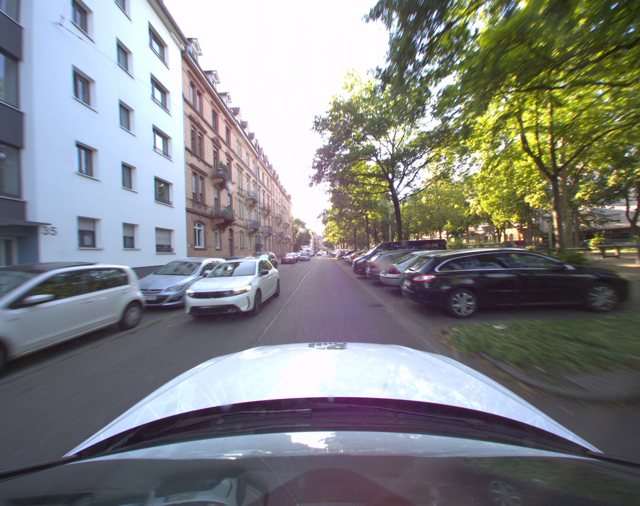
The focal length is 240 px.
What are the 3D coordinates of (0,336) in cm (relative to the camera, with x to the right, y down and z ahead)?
(-456, 118, 337)

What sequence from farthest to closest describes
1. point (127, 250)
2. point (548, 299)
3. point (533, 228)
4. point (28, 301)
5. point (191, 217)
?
point (533, 228) > point (191, 217) > point (127, 250) > point (548, 299) > point (28, 301)

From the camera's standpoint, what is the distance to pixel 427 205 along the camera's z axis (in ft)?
106

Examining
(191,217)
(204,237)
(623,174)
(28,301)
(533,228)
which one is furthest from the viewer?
(533,228)

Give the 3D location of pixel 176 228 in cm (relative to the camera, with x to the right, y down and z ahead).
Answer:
(-980, -152, 1591)

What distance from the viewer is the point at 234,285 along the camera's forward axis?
5792mm

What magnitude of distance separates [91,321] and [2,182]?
7531 millimetres

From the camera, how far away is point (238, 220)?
27.8m

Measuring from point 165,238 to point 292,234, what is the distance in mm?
59279

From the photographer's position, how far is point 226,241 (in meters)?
24.2

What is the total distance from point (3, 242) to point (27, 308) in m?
8.51

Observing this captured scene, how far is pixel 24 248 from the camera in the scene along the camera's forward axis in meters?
8.26

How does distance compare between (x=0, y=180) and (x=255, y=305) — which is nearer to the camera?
(x=255, y=305)

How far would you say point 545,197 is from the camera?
33.6 m

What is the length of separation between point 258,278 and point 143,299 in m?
2.83

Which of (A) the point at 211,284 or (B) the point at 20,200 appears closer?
(A) the point at 211,284

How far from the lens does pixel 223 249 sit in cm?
2327

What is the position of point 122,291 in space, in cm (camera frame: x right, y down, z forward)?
(-436, 84, 517)

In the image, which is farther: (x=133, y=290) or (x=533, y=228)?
(x=533, y=228)

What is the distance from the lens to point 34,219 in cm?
819

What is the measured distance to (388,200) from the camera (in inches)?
847

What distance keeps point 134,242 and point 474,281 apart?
15.2 metres

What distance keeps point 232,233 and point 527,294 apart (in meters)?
25.5
